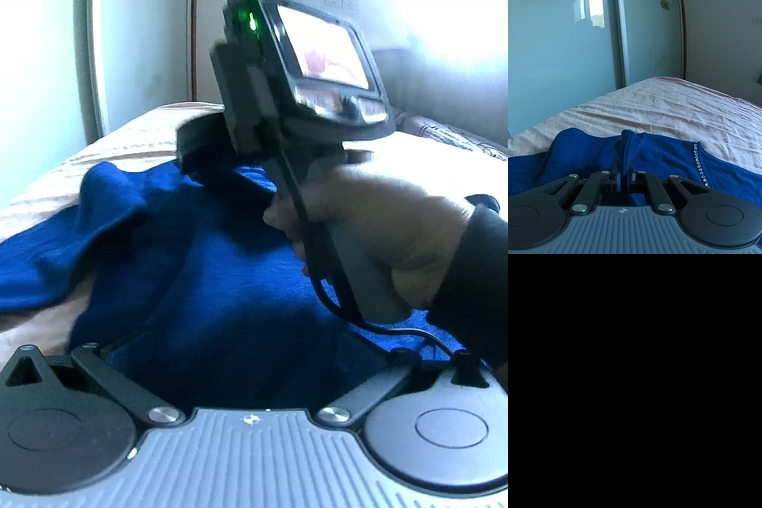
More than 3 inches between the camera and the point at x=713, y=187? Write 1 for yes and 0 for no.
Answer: 1
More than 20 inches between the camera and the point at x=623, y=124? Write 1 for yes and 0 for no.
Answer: 0
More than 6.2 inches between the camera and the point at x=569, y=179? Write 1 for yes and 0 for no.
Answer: 0
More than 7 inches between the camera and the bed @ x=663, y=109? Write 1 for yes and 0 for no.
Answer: 1
